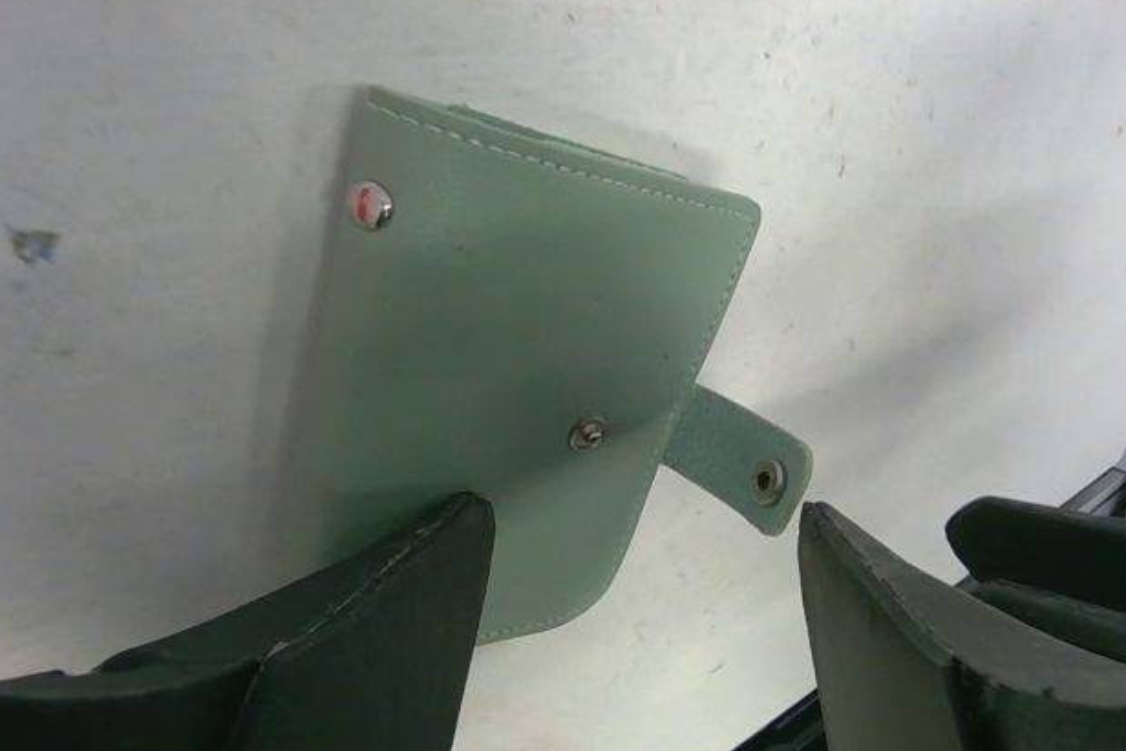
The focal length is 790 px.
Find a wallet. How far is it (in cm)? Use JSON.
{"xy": [532, 260], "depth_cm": 13.3}
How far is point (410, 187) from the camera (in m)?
0.116
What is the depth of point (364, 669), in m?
0.092
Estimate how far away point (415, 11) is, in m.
0.115
